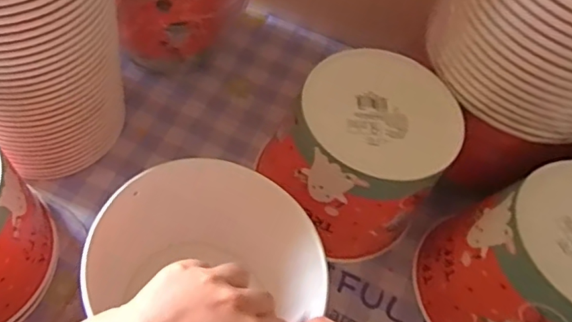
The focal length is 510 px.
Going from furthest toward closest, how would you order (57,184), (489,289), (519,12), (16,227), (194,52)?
(194,52), (57,184), (489,289), (519,12), (16,227)

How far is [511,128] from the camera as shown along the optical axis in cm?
46.7

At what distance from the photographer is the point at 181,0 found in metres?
0.48

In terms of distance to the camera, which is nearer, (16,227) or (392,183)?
(16,227)

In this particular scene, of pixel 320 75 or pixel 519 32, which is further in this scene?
pixel 320 75

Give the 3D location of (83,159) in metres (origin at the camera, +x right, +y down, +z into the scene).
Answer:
(-0.208, -0.002, 0.492)

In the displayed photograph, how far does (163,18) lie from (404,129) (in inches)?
9.84

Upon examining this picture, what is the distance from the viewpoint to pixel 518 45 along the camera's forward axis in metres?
0.40

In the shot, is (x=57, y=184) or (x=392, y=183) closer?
(x=392, y=183)

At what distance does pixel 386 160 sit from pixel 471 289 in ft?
0.42

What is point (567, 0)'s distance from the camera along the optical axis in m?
0.36

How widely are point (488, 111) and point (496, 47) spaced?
0.201 ft

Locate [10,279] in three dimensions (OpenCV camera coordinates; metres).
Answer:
(-0.215, 0.094, 0.366)

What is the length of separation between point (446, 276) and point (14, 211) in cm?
36.3

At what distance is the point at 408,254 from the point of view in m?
0.53

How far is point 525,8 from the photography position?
1.255 ft

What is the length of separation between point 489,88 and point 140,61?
350 mm

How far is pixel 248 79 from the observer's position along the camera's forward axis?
0.60 metres

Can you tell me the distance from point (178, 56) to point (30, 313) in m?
0.30

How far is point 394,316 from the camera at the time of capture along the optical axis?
1.628 ft

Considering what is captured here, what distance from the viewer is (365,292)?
19.82 inches

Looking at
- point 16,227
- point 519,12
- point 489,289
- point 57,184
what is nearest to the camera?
point 16,227

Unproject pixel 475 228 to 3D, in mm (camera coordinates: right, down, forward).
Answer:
(147, 55, 454)
